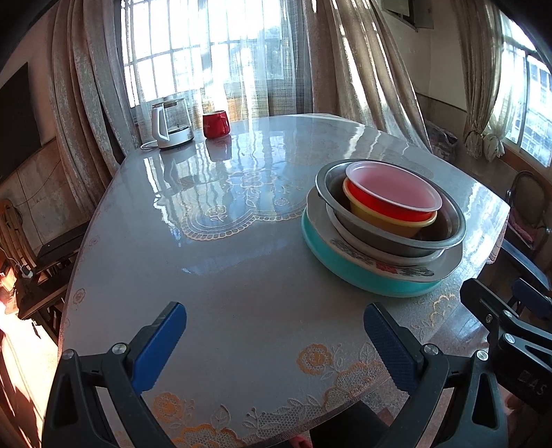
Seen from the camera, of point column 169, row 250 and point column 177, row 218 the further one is point column 177, row 218.
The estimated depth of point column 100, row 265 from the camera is 9 inches.
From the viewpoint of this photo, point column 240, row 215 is 12 inches away.
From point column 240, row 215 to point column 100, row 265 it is 9 inches.
